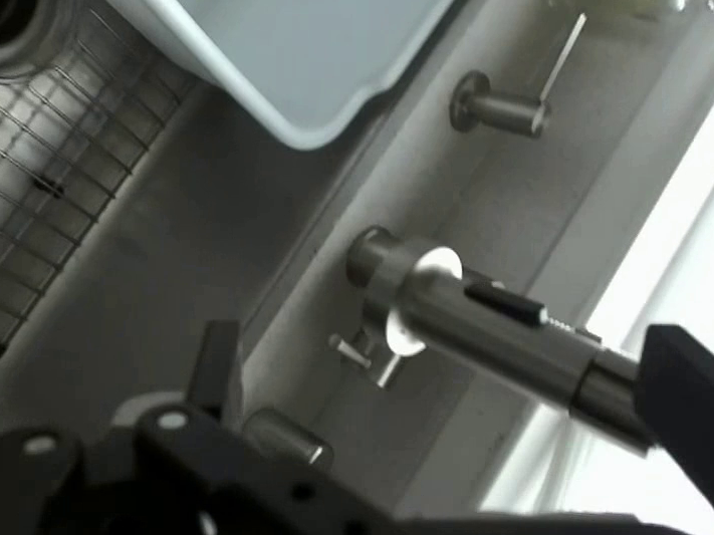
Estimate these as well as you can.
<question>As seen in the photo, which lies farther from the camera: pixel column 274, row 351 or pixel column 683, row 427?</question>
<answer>Farther: pixel column 274, row 351</answer>
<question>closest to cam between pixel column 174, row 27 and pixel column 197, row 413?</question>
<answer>That would be pixel column 197, row 413.</answer>
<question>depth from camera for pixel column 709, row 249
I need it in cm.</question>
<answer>About 63.4 cm from the camera.</answer>
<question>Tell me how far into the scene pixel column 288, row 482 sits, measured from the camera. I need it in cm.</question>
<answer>9.3 cm.</answer>
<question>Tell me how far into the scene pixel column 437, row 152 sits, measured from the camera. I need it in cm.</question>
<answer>63.9 cm, roughly.</answer>
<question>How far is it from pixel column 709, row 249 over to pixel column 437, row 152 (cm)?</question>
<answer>roughly 23.7 cm</answer>
